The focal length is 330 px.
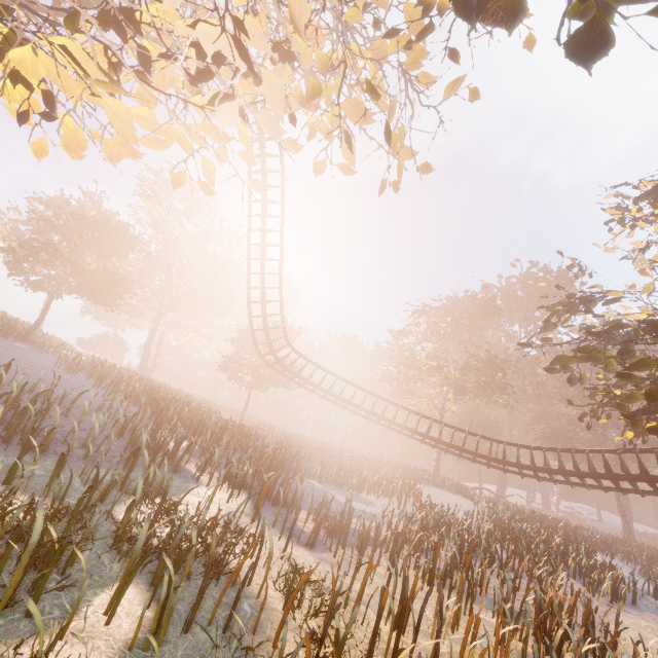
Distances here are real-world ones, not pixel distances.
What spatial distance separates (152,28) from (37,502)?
7.54 meters

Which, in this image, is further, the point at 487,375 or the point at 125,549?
the point at 487,375

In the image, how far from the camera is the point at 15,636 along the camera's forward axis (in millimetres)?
3463

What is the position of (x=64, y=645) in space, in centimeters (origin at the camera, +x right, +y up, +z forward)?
(-264, -315, 328)

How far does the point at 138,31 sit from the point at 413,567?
42.2 ft

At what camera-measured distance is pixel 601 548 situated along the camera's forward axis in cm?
2823

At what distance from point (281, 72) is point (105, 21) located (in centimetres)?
244

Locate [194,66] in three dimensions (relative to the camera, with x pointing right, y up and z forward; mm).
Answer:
(-1760, 3446, 4316)

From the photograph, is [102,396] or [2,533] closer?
[2,533]

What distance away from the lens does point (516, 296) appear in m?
56.2

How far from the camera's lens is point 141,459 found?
31.4 feet

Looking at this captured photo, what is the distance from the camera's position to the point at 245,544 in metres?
6.54

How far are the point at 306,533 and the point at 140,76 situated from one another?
1059cm

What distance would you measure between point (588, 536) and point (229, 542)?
37.8 m

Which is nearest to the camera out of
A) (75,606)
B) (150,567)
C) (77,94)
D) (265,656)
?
(75,606)

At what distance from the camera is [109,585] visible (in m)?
4.62

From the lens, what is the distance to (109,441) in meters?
9.82

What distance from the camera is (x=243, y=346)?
34000 mm

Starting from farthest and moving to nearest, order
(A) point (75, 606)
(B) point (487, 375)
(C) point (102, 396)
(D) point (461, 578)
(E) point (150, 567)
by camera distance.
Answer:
(B) point (487, 375)
(C) point (102, 396)
(D) point (461, 578)
(E) point (150, 567)
(A) point (75, 606)

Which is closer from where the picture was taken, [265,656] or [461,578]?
[265,656]

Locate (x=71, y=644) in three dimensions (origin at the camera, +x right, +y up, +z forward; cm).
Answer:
(-283, -347, 362)

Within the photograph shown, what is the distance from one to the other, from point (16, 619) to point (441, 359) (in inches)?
1527

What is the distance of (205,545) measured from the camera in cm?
636
